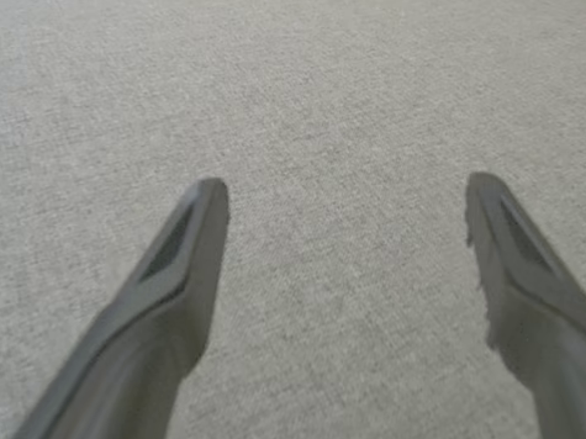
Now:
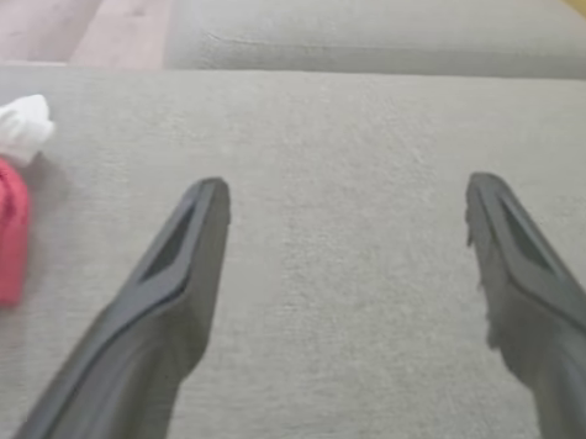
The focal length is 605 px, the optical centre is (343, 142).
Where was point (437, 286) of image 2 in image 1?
[74, 334]
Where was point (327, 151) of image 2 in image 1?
out of view
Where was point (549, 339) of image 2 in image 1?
on the gripper
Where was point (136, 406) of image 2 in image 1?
on the gripper
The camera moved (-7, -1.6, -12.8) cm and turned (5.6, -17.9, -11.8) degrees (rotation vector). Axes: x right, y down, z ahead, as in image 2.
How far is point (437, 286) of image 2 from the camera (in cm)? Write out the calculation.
Match in image 1: (74, 334)
Lens distortion: small
Corrected for the turn = (74, 334) rotated by (-5.6, 17.9, 11.8) degrees = (237, 343)
Parallax in x = 237 - 437 = -200 px
Pixels from centre = 237 - 343 = -106 px
Depth = (focal length * move right - pixels from centre * move ahead) / parallax = (605 * (-7) - (-106) * (-12.8)) / (-200) = (-4235 - 1356.8) / (-200) = -5591.8 / (-200) = 28.0 cm
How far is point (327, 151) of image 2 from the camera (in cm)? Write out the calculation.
Match in image 1: out of view, so can't triangulate
Depth ≈ 36.8 cm
